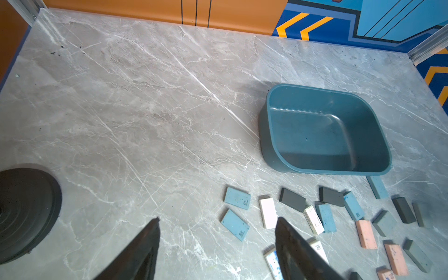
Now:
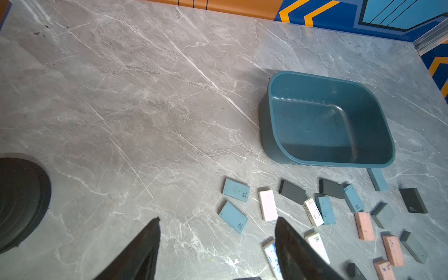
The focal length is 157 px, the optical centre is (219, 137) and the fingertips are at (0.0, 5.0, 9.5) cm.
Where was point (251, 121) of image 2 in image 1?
[251, 131]
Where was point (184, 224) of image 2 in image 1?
[187, 231]
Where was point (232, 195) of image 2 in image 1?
[233, 203]
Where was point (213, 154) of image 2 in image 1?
[215, 163]
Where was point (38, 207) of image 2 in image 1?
[50, 214]
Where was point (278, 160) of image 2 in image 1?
[277, 168]
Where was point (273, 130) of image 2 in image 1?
[272, 140]
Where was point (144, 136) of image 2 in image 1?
[149, 147]
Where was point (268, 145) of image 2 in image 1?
[268, 154]
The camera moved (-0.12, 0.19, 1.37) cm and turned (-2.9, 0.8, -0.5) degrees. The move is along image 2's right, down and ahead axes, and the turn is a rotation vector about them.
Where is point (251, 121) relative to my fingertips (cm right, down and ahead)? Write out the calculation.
Same point in image 1: (251, 131)
Lens distortion: small
Without the rotation = (251, 131) rotated by (2.9, -0.8, 0.5) degrees = (249, 123)
Parallax in x = 249 − 251 = -2 px, too small to triangulate
Estimated depth ≈ 32.0 cm
Right of the camera ≈ 6.7 cm
Down from the camera ≈ -3.1 cm
Offset = (right, down, depth) − fingertips = (6.7, -3.1, 32.0) − (0.0, 5.0, 9.5) = (6.7, -8.1, 22.5) cm
Is that point where the fingertips would close? no
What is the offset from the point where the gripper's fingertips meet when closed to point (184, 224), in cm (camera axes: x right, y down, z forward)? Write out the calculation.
Same point in image 1: (187, 231)
Lens distortion: small
Without the rotation = (187, 231) rotated by (2.9, -0.8, 0.5) degrees = (185, 220)
Parallax in y = 220 − 224 = -4 px, too small to triangulate
Estimated depth ≈ 24.1 cm
Right of the camera ≈ -5.3 cm
Down from the camera ≈ 12.4 cm
Offset = (right, down, depth) − fingertips = (-5.3, 12.4, 24.1) − (0.0, 5.0, 9.5) = (-5.3, 7.4, 14.6) cm
Is that point where the fingertips would close? no
